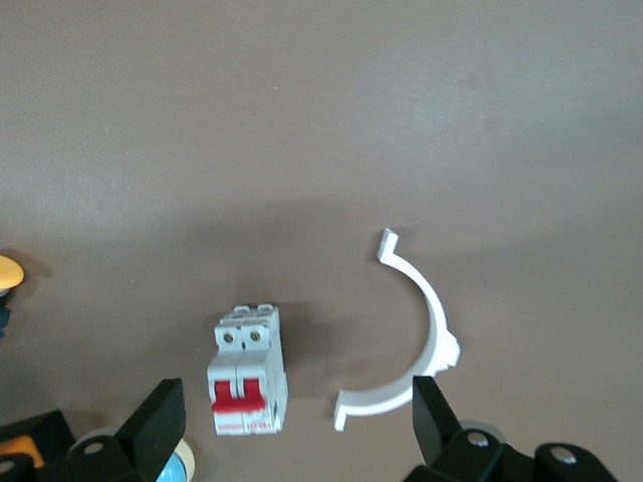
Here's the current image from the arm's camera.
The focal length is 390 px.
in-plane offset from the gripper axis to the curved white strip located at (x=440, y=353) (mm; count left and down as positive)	[-94, 32]
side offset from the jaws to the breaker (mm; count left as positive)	35
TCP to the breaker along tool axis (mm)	65
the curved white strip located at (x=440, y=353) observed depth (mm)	274
